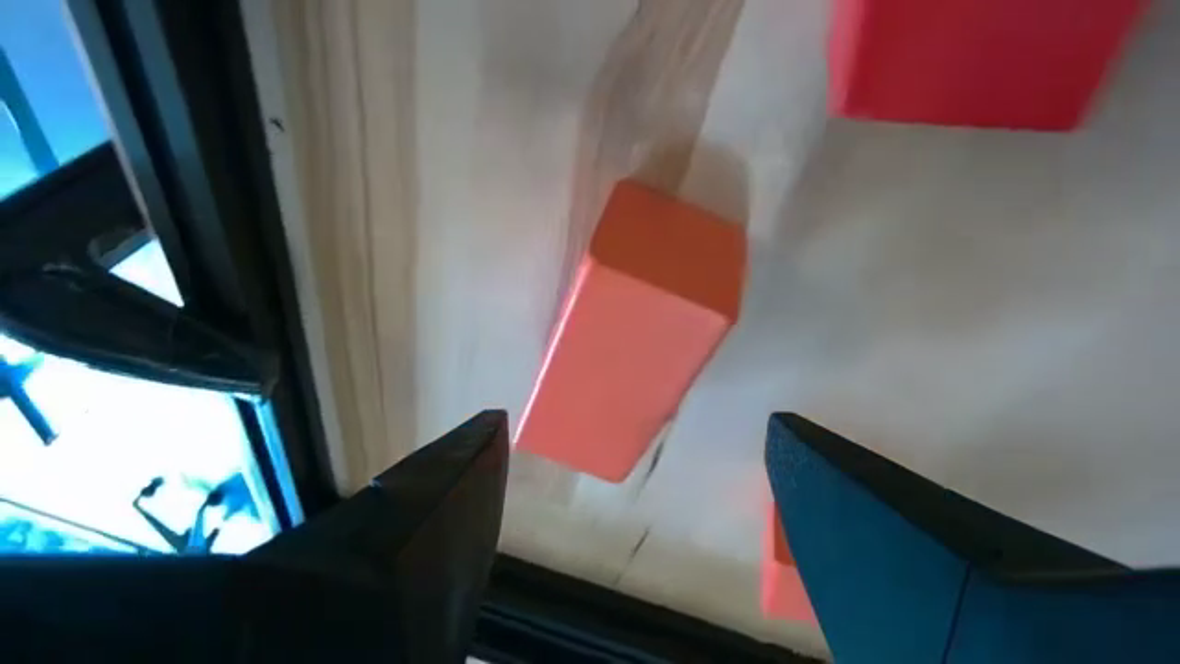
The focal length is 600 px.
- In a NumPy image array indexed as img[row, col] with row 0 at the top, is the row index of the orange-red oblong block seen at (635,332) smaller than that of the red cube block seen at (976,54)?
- No.
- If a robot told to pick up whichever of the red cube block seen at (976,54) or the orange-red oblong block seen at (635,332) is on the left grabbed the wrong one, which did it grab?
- The red cube block.
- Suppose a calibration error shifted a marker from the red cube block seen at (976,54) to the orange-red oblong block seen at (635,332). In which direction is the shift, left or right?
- Left.
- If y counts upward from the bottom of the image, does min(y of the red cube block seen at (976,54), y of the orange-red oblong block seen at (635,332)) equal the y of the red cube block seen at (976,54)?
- No.
